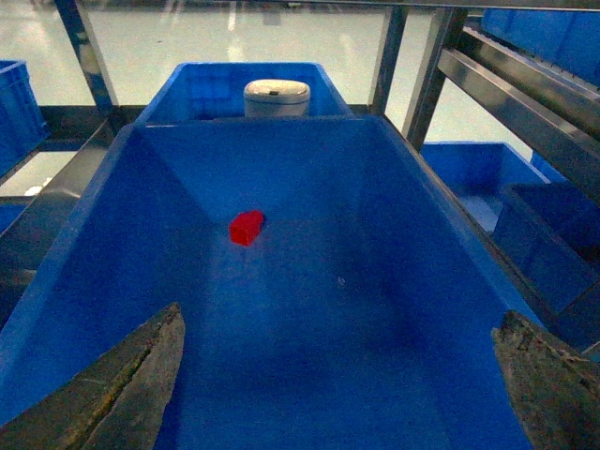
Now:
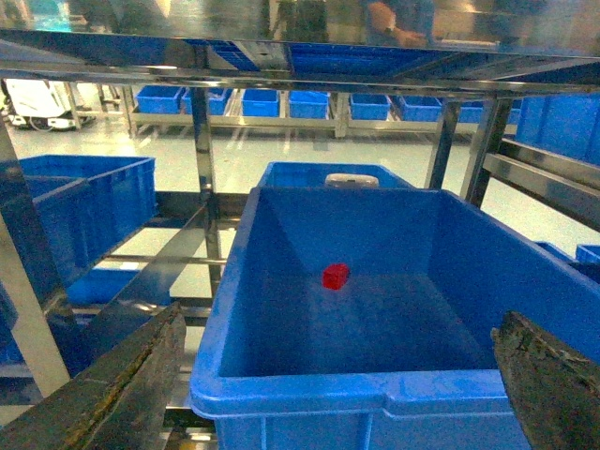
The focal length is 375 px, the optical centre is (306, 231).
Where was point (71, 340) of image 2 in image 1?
out of view
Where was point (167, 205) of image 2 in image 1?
[61, 123]
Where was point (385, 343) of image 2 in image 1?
[291, 323]
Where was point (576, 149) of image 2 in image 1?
[549, 43]
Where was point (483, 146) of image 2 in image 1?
[439, 39]
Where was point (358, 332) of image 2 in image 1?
[262, 308]
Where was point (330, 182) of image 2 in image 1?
[248, 95]
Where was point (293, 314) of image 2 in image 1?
[188, 287]
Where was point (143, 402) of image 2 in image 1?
on the gripper
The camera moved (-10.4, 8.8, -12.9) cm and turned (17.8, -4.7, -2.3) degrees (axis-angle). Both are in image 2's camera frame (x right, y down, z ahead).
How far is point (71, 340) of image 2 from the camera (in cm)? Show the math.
Match in image 1: out of view, so can't triangulate
Estimated depth: about 39.8 cm
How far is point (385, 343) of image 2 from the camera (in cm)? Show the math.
Match in image 1: (291, 323)
Lens distortion: small
Without the rotation = (291, 323) rotated by (-17.8, 4.7, 2.3) degrees = (315, 461)
Parallax in y = 461 - 343 = 118 px
Pixels from centre = 461 - 231 = 230 px
Depth = (focal length * move down - pixels from centre * move ahead) / parallax = (375 * 8.8 - 230 * (-12.9)) / 118 = (3300 - (-2967)) / 118 = 6267 / 118 = 53.1 cm
